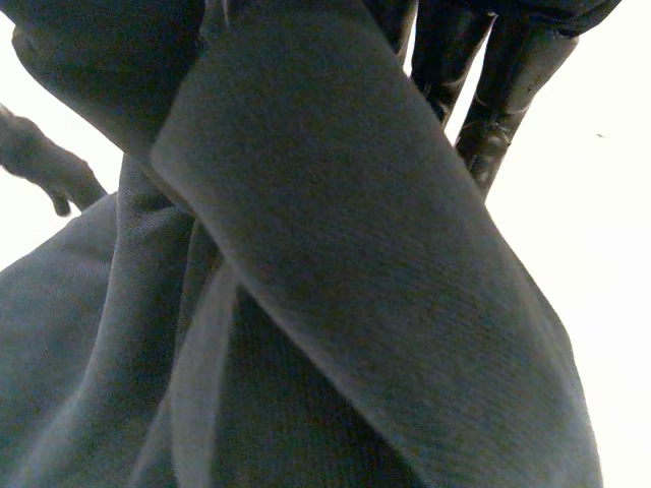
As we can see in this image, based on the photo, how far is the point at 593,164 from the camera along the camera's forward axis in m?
0.511

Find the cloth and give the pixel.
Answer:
[306,305]

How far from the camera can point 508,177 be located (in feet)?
1.872

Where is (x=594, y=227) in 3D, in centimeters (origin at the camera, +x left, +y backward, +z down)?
(-34.6, -50.5, -1.7)

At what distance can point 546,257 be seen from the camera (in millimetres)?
534

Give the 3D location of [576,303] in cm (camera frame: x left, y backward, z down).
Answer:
(-32.6, -50.9, 8.1)

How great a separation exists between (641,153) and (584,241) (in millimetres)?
123

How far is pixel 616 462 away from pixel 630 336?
150 millimetres

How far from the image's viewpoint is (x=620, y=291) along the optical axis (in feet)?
1.588

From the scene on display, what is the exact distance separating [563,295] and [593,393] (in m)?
0.124

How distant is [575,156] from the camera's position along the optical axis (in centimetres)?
52.4

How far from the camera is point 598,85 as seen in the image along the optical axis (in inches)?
20.28

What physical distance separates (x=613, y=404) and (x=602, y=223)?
22.0 centimetres

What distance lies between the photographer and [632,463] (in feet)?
1.524

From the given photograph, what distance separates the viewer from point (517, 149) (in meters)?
0.566
